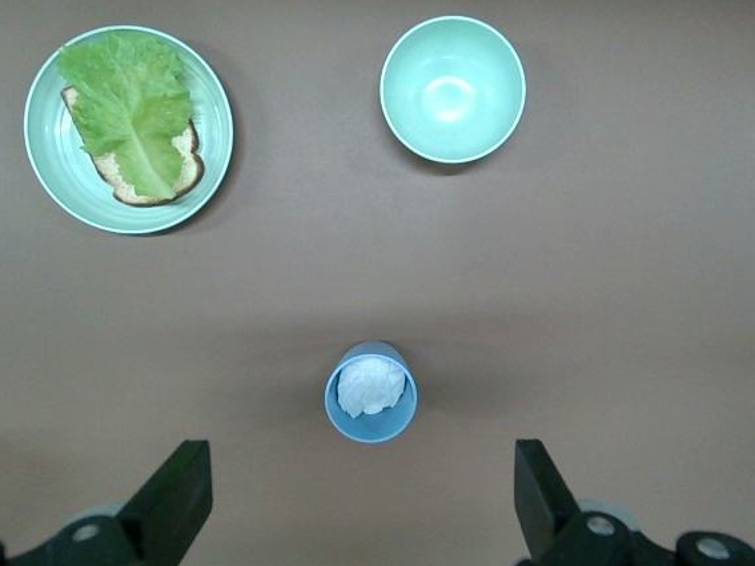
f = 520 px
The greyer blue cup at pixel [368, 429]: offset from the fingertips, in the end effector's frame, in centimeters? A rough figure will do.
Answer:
2 left; 13 down; 30 forward
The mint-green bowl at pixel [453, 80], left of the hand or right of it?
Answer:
right
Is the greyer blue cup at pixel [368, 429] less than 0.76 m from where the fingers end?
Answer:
yes
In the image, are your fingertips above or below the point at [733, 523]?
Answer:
above
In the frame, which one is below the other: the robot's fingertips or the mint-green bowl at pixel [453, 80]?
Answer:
the robot's fingertips
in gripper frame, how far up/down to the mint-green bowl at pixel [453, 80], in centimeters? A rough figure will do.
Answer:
21 up
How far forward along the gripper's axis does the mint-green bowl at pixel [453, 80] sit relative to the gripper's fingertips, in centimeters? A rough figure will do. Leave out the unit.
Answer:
37
